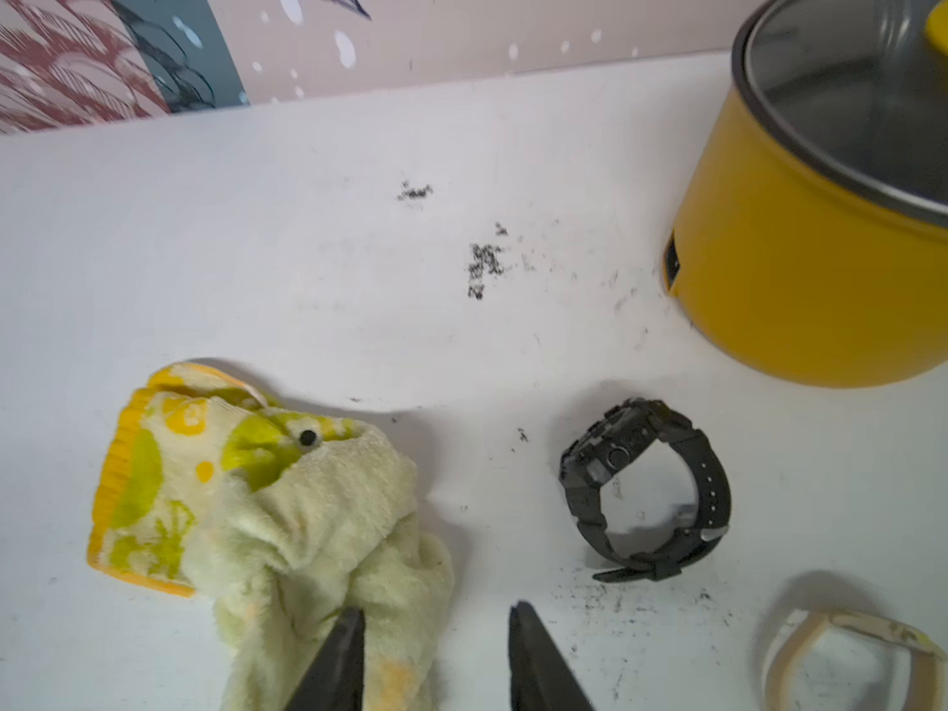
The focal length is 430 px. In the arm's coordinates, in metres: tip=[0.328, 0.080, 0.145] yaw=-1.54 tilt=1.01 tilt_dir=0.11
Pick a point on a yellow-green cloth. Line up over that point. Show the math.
Yellow-green cloth: at (278, 526)
Spot straight below the gripper: (473, 643)
Offset right in the image ≈ -0.076 m
Offset up in the image ≈ 0.037 m
Image right, in the arm's axes = (cos(yaw), sin(yaw)) = (cos(-1.54), sin(-1.54)) = (0.031, -1.000)
Image up, in the arm's axes = (-sin(yaw), cos(yaw)) = (1.000, 0.031)
Move = offset right × image right + offset up × image up = -0.076 × (0.031, -1.000) + 0.037 × (1.000, 0.031) = (0.035, 0.077) m
New position = tip + move = (0.328, 0.080) + (0.035, 0.077) = (0.363, 0.157) m
Distance to move = √(0.035² + 0.077²) = 0.085 m
Lined up before moving (within 0.02 m)? 0.085 ≥ 0.02, so no
